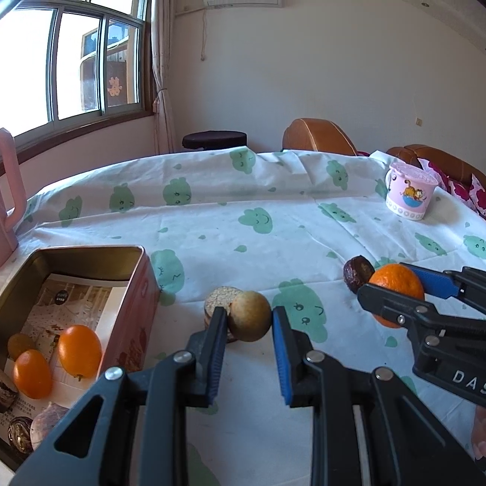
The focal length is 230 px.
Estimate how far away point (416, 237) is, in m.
0.296
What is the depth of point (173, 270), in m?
0.214
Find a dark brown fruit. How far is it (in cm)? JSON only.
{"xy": [358, 270], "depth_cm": 19.4}
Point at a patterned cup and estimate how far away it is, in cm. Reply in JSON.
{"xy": [410, 186], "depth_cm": 31.0}
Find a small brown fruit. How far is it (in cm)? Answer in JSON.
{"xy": [250, 319], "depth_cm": 11.2}
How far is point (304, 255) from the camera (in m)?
0.245
